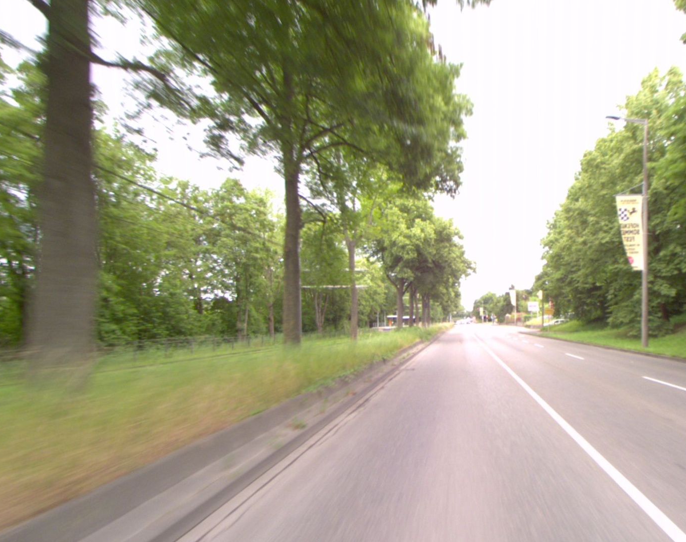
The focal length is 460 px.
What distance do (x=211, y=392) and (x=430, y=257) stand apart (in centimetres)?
2902

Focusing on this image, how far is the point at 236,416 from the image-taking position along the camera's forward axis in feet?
21.7

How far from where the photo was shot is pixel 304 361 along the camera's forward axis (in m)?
9.43

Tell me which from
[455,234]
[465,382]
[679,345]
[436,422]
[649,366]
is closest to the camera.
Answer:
[436,422]

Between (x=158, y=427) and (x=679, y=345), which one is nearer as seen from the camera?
(x=158, y=427)

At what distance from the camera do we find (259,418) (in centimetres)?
656

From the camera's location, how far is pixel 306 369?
894 cm

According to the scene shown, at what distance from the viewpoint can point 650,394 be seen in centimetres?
853

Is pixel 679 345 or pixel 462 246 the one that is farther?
pixel 462 246

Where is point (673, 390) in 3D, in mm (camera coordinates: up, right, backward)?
(-2695, 7626, -8955)

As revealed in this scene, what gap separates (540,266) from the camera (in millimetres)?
53266

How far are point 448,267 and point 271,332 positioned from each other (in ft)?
72.6

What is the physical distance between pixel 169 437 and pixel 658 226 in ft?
84.4

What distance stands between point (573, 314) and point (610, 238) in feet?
81.5

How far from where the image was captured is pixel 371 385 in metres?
11.2

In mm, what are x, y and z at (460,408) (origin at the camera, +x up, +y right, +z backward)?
(-2614, 2245, -8287)

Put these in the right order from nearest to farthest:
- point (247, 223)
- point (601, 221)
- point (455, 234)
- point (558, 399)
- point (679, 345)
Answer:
point (558, 399) < point (679, 345) < point (601, 221) < point (455, 234) < point (247, 223)

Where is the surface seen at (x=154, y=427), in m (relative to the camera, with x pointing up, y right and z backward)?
(-1.45, -1.65, -4.57)

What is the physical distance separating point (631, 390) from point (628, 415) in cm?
291

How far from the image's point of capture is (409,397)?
997 centimetres

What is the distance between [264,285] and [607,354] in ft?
91.2

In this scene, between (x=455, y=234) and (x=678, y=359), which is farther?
(x=455, y=234)

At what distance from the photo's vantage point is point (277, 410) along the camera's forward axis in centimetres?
705
